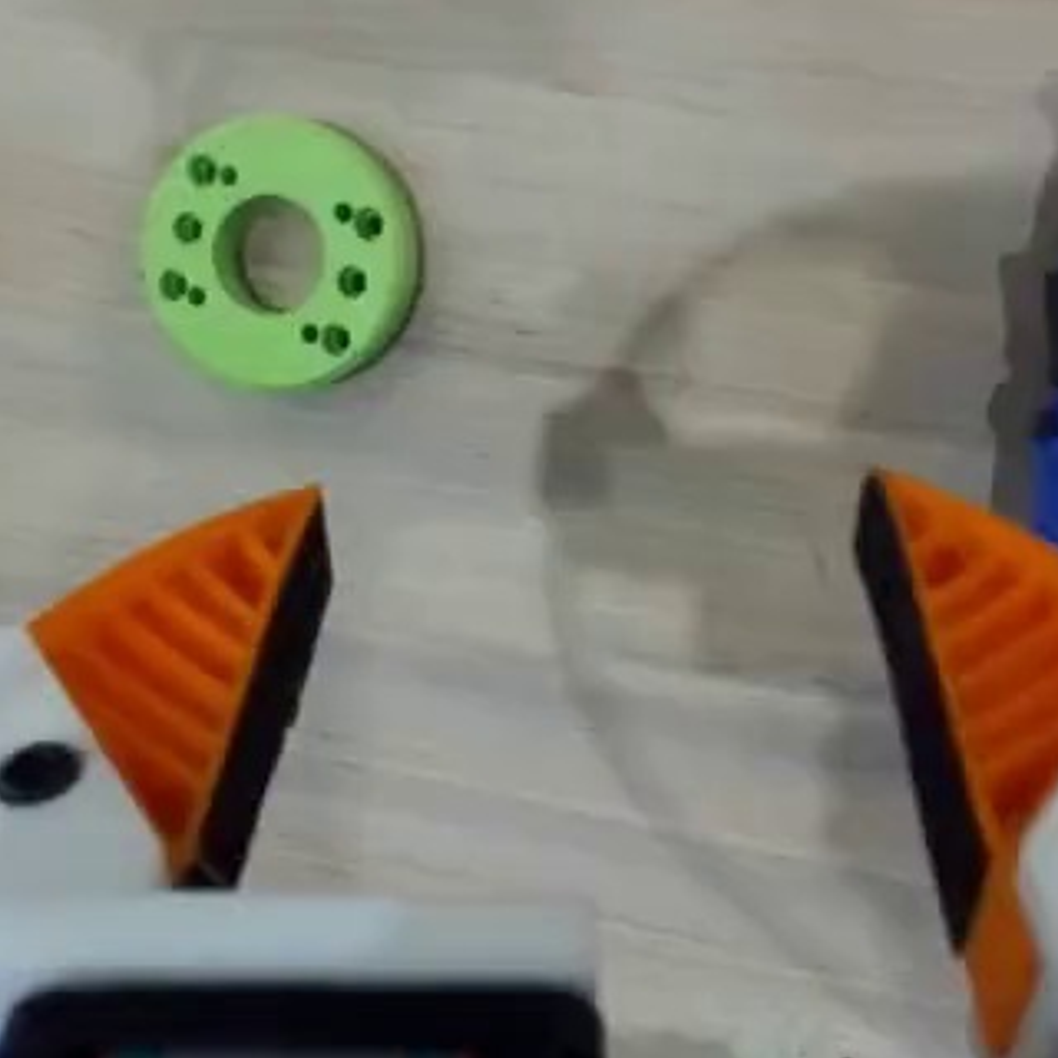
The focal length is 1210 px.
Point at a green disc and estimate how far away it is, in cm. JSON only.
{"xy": [259, 160], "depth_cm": 39.0}
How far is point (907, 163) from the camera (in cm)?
38.0
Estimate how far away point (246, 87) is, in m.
0.408
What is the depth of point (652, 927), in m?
0.419
